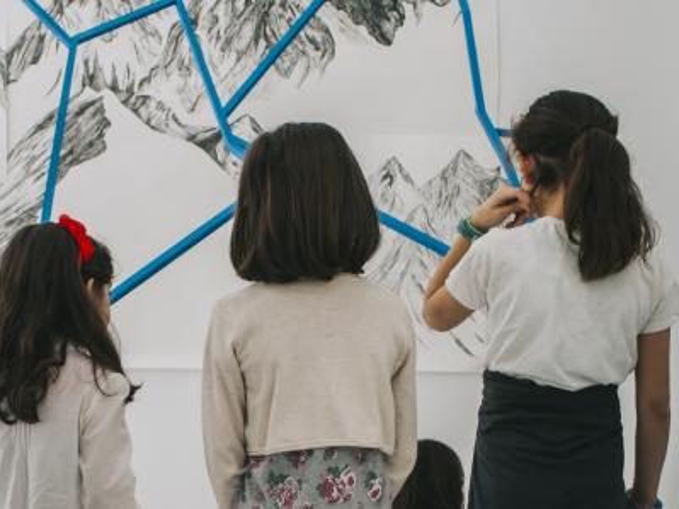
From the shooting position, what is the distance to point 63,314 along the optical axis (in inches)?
88.0

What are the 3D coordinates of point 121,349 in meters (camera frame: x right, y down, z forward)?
(-0.53, 0.23, 3.26)

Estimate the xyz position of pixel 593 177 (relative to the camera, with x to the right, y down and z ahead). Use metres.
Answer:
(0.38, -0.12, 2.10)

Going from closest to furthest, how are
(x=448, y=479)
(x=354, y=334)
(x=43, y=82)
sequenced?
1. (x=354, y=334)
2. (x=448, y=479)
3. (x=43, y=82)

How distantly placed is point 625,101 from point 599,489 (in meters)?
1.31

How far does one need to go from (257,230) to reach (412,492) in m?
0.84

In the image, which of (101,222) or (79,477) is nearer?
(79,477)

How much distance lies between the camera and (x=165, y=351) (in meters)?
3.26

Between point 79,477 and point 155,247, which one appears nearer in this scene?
point 79,477

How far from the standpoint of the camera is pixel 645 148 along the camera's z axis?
3.18 meters

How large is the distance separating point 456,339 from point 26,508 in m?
1.30

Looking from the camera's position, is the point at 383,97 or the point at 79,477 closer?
the point at 79,477

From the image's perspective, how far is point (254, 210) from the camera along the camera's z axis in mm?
2070

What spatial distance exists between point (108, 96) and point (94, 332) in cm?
113

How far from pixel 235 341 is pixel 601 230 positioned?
1.89 ft

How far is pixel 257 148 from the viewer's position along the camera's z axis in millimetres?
2088

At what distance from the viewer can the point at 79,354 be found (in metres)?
2.21

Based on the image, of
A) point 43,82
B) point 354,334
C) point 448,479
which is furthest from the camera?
point 43,82

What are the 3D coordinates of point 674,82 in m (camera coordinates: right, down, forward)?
(0.77, -0.39, 3.18)

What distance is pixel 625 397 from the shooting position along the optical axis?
3.21 m

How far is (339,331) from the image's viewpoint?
2.03m

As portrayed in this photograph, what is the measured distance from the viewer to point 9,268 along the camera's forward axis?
2252 millimetres

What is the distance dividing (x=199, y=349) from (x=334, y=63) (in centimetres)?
75
